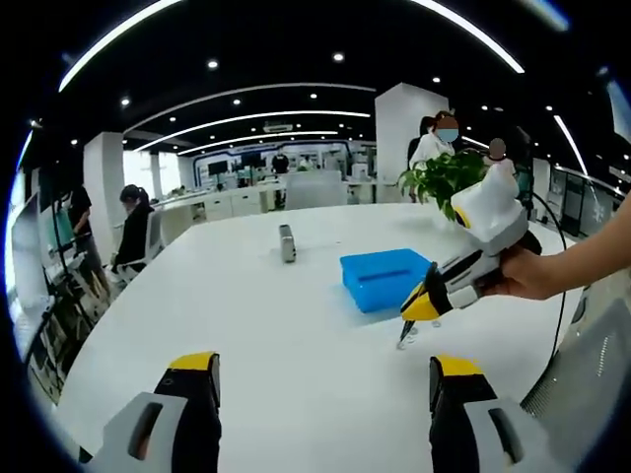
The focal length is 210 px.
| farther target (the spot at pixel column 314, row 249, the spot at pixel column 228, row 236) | The spot at pixel column 228, row 236 |
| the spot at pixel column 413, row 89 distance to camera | 207.0 centimetres |
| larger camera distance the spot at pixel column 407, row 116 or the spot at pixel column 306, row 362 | The spot at pixel column 407, row 116 |
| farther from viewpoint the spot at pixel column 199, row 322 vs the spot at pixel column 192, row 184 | The spot at pixel column 192, row 184 |
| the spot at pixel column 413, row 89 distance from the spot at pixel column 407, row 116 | 50.0 centimetres |
